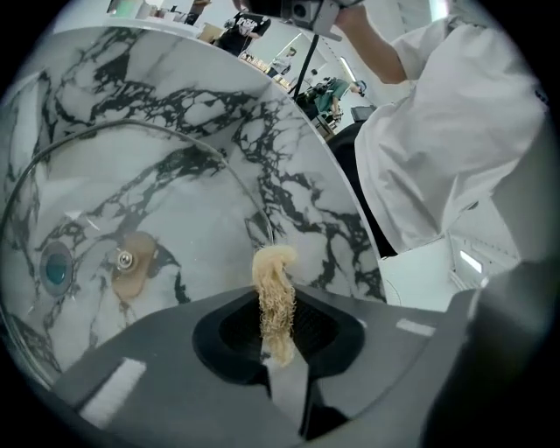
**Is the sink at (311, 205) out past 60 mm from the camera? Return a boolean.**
true

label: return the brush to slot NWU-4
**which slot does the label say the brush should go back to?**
the label says it goes back to slot NWU-4.

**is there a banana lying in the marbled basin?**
no, there's no banana in the basin.

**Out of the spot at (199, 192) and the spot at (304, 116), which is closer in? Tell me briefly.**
The spot at (304, 116).

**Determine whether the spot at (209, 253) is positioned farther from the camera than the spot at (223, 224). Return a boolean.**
false

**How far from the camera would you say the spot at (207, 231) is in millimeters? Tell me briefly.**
171 mm from the camera.

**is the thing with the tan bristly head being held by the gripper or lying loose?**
it's being held by the gripper.

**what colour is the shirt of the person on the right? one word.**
white

